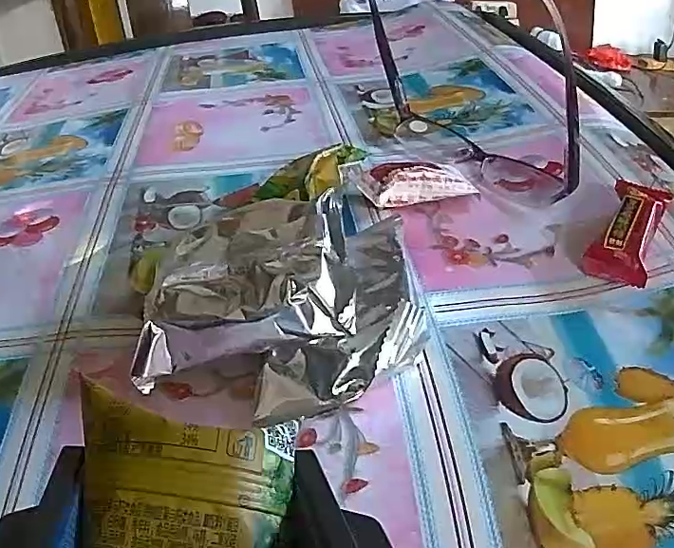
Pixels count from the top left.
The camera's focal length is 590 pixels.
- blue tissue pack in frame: No
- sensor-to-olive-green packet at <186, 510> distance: 9.2 cm
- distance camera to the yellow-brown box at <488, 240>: Not found
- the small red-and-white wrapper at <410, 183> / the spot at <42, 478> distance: 22.3 cm
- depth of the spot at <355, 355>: 20.0 cm
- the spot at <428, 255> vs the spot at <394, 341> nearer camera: The spot at <394, 341>
